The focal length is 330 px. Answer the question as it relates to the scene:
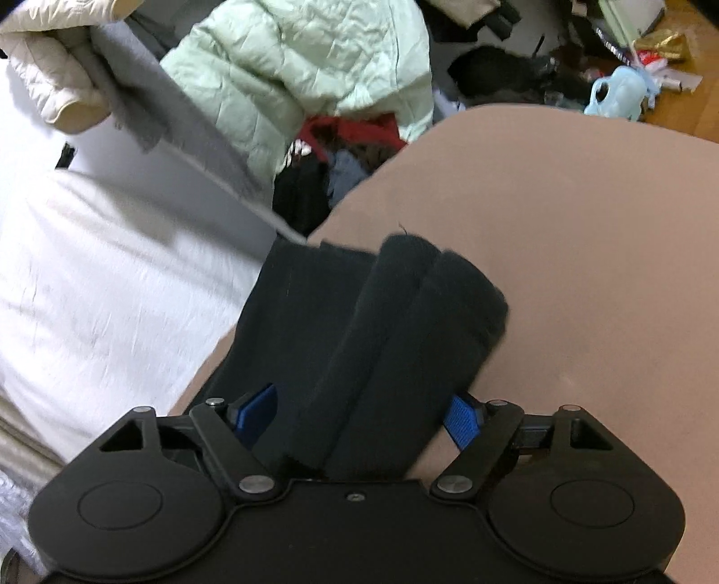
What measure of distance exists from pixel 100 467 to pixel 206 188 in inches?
28.26

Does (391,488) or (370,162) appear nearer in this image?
(391,488)

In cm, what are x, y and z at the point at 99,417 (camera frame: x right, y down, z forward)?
(-54.9, 21.3, 54.6)

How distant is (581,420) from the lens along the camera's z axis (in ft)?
0.254

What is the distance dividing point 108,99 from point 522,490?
64.2 centimetres

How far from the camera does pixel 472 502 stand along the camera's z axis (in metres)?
0.054

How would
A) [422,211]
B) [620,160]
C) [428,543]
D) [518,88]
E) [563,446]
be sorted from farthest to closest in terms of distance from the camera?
[518,88] > [422,211] > [620,160] > [563,446] > [428,543]

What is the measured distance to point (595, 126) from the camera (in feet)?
0.571

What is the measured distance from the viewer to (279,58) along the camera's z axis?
0.483 meters

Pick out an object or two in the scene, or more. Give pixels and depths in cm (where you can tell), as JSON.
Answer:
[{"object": "pale green puffy jacket", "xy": [315, 68], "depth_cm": 52.9}, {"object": "folded trouser legs", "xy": [405, 324]}, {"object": "bed", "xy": [585, 225]}]

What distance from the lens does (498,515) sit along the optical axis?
48mm

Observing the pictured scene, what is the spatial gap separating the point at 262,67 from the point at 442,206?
52.3cm

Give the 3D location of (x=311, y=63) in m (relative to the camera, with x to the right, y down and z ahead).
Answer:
(-0.087, -0.505, 0.521)

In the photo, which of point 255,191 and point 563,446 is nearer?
point 563,446

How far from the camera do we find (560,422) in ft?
0.256

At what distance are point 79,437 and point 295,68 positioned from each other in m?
0.950

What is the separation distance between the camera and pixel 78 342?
512mm

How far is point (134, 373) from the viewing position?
55.9cm
